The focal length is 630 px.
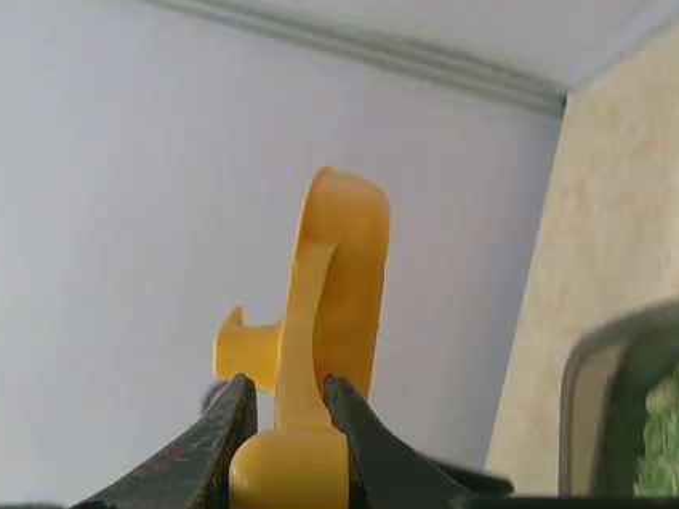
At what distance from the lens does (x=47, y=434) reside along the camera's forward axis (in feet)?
2.633

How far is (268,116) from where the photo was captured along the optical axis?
893 millimetres

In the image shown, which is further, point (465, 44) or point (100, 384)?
point (465, 44)

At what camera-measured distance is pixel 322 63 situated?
91.2 centimetres

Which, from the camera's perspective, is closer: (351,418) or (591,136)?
(351,418)

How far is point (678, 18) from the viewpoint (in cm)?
66.1

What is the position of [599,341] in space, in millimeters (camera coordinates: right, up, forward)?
(174, -59, 423)

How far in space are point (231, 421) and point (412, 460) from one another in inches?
1.37

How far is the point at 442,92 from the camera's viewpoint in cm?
93.2

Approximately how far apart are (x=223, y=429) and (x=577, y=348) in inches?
15.60

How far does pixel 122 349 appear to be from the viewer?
827 millimetres

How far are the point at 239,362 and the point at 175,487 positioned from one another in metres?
0.099

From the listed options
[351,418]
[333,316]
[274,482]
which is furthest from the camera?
[333,316]

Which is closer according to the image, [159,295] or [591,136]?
[591,136]

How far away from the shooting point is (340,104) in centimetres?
90.9

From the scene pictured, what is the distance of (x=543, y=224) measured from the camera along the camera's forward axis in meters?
0.848

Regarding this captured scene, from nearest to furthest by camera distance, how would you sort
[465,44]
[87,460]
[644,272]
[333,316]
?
[333,316] → [644,272] → [87,460] → [465,44]

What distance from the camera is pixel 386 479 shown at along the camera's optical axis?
83mm

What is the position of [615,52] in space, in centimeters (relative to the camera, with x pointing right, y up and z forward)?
(32.9, 24.1, 77.8)

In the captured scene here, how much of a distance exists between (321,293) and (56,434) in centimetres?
75.9

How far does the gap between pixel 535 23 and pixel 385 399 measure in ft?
1.715

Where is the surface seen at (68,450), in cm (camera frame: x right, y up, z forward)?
(-36.3, -26.2, 80.4)

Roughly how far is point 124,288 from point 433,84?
0.525 meters
